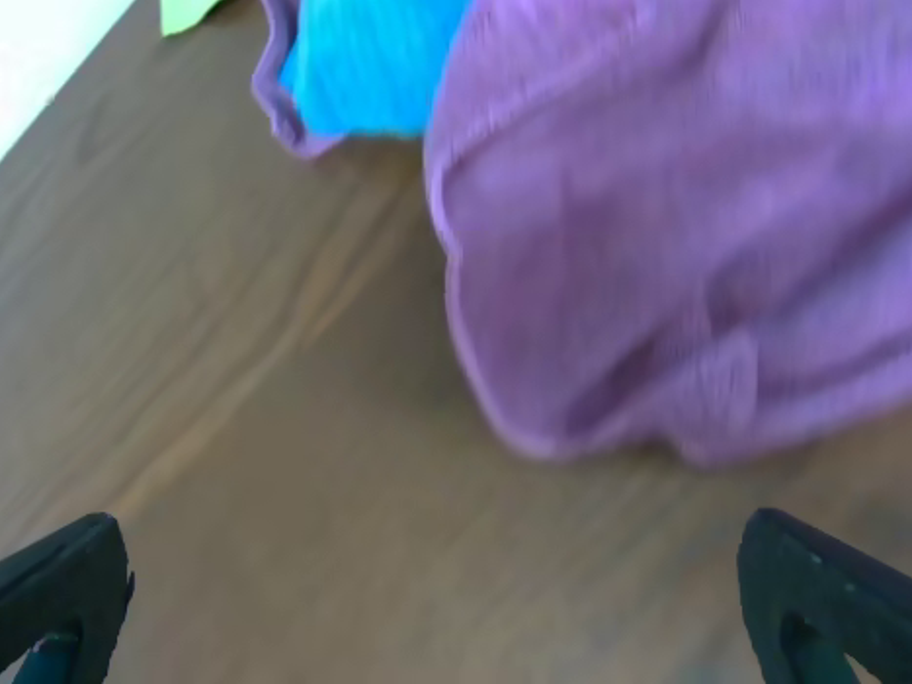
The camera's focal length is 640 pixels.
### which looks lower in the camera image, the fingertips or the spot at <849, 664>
the spot at <849, 664>

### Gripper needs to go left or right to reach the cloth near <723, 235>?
right

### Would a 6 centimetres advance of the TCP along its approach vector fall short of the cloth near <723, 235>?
yes

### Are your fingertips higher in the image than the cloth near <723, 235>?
no

